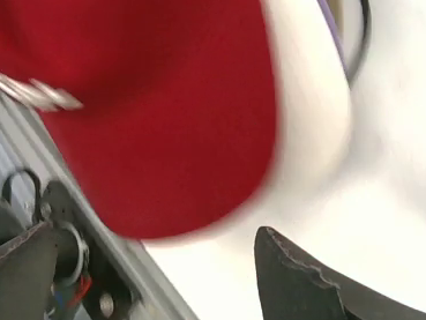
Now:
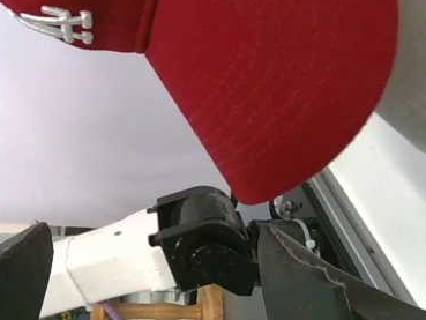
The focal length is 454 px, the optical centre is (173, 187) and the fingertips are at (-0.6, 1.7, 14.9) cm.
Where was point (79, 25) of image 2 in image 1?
[58, 105]
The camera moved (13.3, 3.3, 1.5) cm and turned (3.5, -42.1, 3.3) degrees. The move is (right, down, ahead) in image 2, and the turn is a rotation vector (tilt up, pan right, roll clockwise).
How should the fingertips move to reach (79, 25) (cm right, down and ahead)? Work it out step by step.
Same point in image 1: (58, 105)
Lens distortion: small
Corrected for the turn = (58, 105) rotated by (-3.5, 42.1, -3.3) degrees = (408, 125)
Disparity in x = 408 - 79 = 329 px
Pixels from centre = 408 - 173 = 235 px
Depth = (focal length * move right - pixels from centre * move ahead) / disparity = (454 * 13.3 - 235 * 1.5) / 329 = (6038.2 - 352.5) / 329 = 5685.7 / 329 = 17.3 cm
Right of the camera = (x - centre x) * depth / focal length = (79 - 173) * 17.3 / 454 = -3.6 cm
Down from the camera = (y - centre y) * depth / focal length = (25 - 187) * 17.3 / 454 = -6.2 cm
Offset = (right, down, depth) - fingertips = (-3.6, -6.2, 17.3) - (-0.6, 1.7, 14.9) = (-3.0, -7.9, 2.4) cm
Between the fingers? no
